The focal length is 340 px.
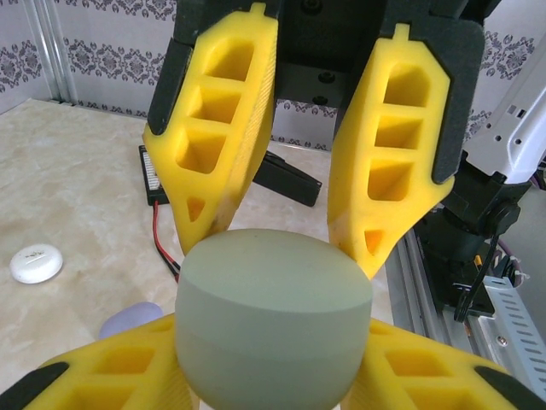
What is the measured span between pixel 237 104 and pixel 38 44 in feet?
2.637

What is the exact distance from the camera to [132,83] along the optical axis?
0.729m

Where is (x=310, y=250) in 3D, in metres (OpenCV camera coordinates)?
(0.010, 0.010, 0.077)

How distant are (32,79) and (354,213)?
0.828 metres

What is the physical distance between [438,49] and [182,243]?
3.18 inches

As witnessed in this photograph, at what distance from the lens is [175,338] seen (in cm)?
6.6

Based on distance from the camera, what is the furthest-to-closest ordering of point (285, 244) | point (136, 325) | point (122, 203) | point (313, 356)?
point (122, 203), point (136, 325), point (285, 244), point (313, 356)

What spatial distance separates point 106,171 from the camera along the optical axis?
0.530 metres

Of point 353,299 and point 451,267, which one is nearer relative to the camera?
point 353,299

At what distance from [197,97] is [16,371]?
33.7 cm

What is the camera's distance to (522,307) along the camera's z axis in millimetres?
416

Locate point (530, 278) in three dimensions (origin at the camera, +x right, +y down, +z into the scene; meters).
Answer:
(0.369, 0.098, 0.466)

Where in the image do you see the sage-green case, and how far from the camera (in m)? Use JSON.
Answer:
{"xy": [273, 281], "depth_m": 0.063}

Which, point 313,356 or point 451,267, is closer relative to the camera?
point 313,356

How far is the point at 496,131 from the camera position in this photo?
345 millimetres

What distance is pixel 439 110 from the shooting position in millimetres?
83

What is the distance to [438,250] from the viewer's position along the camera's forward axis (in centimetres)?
44.8

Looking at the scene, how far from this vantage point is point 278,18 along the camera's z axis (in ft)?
0.280
